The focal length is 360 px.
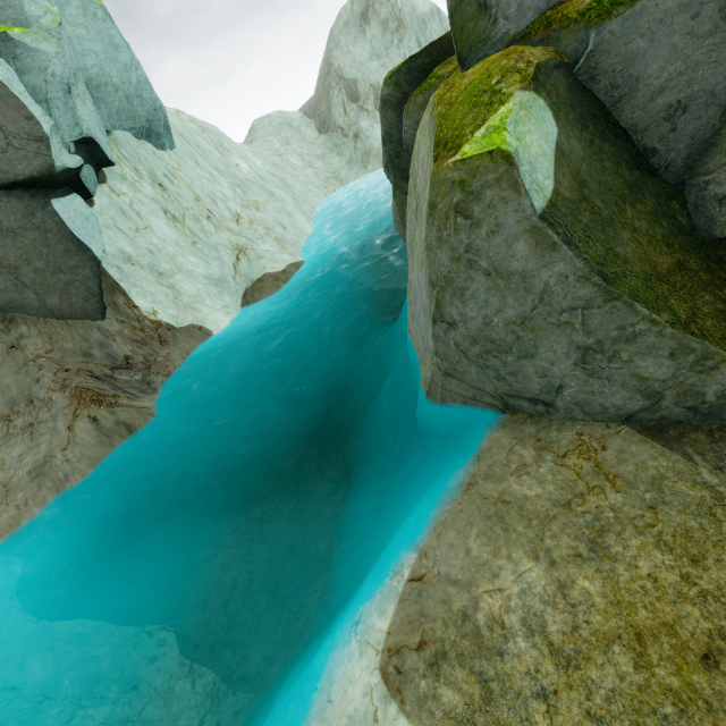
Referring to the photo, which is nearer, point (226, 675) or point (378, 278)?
point (226, 675)

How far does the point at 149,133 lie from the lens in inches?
710

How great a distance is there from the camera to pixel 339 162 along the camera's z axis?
112 feet

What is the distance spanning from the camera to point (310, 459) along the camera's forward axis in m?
15.6

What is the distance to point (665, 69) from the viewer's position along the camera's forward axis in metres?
5.24

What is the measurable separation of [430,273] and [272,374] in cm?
1180

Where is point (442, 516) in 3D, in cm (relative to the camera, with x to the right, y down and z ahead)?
(146, 280, 662)

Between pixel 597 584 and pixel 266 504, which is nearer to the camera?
pixel 597 584

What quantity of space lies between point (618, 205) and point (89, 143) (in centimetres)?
1957

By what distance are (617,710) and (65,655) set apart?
13.5m

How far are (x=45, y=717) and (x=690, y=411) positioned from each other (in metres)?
16.0

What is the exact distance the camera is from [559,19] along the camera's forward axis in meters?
5.61

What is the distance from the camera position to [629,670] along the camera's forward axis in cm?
420

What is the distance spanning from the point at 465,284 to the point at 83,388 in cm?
1353

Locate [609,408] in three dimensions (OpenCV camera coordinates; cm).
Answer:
(433, 81, 636)

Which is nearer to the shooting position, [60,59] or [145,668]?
[145,668]

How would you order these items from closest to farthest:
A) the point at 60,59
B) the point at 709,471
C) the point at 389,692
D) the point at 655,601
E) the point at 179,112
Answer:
the point at 655,601
the point at 389,692
the point at 709,471
the point at 60,59
the point at 179,112

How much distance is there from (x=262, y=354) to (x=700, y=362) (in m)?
15.4

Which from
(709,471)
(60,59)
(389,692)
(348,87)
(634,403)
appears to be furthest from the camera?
(348,87)

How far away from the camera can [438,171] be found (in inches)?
227

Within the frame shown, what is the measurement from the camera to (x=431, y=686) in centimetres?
475

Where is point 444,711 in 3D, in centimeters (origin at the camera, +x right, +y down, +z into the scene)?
(101, 435, 453)

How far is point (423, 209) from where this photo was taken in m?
7.05
